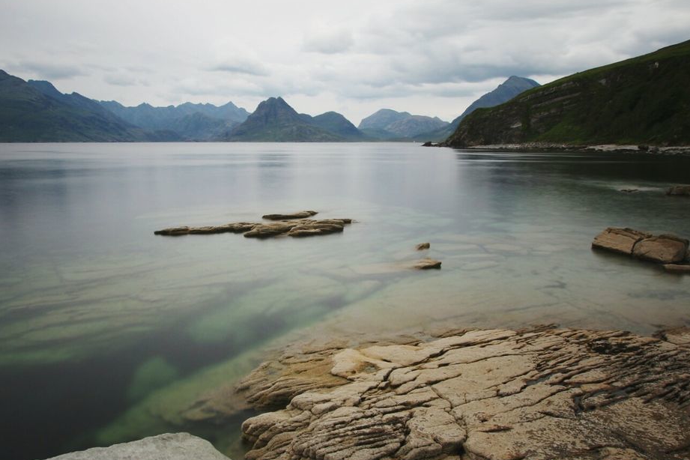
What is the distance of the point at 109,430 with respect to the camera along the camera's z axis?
41.1ft

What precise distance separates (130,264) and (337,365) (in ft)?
63.5

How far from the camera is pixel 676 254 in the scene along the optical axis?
2620 cm

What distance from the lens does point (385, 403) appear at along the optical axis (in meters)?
11.2

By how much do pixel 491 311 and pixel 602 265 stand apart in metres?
11.9

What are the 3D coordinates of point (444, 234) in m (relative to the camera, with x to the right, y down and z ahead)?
(8.54, 0.48, 37.74)

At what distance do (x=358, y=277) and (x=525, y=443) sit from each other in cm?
1675

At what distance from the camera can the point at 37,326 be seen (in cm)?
1884

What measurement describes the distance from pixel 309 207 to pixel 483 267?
30.6 metres

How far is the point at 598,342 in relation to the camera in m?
15.0

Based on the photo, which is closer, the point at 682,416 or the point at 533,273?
the point at 682,416

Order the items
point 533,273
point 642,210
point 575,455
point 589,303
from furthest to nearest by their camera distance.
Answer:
point 642,210, point 533,273, point 589,303, point 575,455

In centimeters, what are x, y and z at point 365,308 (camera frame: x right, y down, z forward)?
(98, 374, 2087)

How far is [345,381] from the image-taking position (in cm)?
1342

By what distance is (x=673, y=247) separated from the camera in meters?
26.6

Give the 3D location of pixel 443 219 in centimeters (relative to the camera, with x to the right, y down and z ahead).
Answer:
(1017, -103, 4532)

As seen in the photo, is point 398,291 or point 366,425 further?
point 398,291

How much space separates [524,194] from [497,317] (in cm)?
4619

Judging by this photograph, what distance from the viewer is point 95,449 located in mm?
8569

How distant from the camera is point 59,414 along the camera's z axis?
1316 centimetres

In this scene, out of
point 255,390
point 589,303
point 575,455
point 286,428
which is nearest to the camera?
point 575,455

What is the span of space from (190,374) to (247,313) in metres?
5.53
